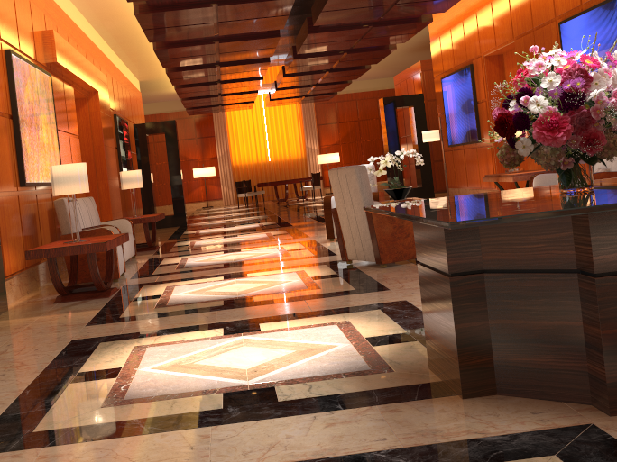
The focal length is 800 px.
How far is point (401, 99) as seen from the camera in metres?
19.0

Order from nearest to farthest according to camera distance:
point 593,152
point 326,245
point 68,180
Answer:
1. point 593,152
2. point 68,180
3. point 326,245

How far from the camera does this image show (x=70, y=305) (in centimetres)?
707

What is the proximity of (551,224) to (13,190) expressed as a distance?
6.31 meters

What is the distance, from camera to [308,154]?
30.3m

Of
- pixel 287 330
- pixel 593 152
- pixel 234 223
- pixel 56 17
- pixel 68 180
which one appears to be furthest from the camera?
pixel 234 223

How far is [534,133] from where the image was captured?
3.23 m

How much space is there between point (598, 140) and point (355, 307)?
2558mm

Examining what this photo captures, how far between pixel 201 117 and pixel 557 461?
28235mm

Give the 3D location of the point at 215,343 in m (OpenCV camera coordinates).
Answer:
(-0.56, 0.67, 4.78)

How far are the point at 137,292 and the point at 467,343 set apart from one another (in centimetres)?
485

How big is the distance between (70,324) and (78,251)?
111 centimetres

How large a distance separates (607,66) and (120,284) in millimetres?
6090

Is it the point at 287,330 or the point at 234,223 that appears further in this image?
the point at 234,223

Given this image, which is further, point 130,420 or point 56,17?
point 56,17

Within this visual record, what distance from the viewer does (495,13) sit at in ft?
43.4

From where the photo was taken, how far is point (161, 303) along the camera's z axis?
661cm

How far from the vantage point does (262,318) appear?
5.46m

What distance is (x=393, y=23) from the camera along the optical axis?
535 inches

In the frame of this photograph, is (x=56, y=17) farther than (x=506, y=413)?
Yes

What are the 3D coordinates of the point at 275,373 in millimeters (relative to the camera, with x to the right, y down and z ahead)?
(-162, 690, 3931)

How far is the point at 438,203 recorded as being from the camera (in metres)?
3.76

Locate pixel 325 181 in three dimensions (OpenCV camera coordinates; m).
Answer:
(0.63, -1.90, 30.53)
